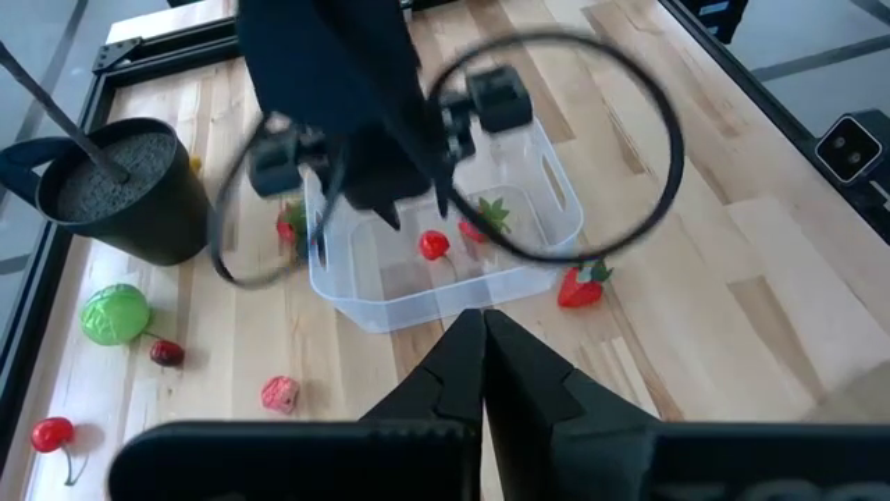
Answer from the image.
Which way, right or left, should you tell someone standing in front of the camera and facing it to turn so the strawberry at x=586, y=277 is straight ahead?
left
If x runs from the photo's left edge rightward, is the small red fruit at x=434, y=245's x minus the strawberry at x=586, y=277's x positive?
no
